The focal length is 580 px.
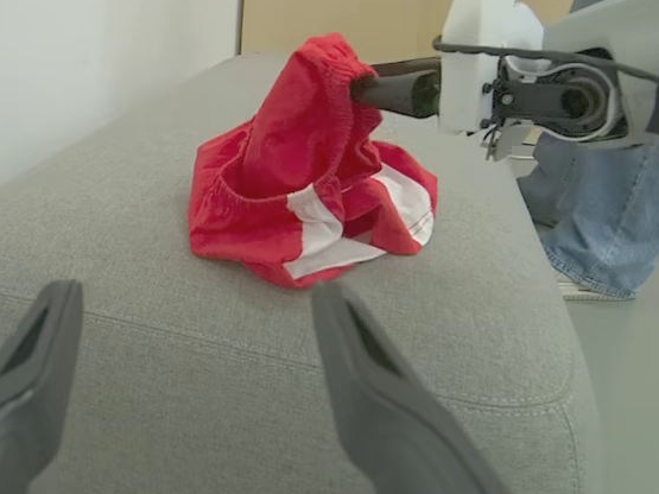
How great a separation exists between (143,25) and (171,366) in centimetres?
112.6

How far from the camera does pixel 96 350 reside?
0.391 metres

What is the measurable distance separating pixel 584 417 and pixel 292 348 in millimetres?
199

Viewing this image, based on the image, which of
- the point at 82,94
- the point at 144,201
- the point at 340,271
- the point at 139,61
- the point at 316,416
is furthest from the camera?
the point at 139,61

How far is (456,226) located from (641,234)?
28.23 inches

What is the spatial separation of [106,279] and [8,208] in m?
0.149

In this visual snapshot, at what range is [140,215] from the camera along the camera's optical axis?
47.2cm

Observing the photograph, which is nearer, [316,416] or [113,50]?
[316,416]

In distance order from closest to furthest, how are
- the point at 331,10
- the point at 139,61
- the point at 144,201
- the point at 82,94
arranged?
the point at 144,201 < the point at 82,94 < the point at 139,61 < the point at 331,10

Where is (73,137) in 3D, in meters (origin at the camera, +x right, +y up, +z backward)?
(-0.510, 0.224, -1.086)

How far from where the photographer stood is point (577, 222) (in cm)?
115.8

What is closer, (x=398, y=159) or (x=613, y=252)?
(x=398, y=159)

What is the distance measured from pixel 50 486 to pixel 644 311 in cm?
114.2

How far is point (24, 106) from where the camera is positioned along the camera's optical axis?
914 millimetres

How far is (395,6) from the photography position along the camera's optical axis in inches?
78.19

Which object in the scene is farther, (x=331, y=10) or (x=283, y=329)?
(x=331, y=10)

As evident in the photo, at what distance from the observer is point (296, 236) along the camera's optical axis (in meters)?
0.423

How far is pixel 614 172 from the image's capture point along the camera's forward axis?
3.587 feet

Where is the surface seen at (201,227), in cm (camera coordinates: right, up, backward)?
(-9.6, 1.5, -42.6)

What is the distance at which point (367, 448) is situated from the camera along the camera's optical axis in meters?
0.087

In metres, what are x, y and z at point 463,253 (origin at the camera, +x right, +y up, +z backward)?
(0.106, -0.006, -0.499)

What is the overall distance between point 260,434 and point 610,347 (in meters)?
0.876

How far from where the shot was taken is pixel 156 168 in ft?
1.841
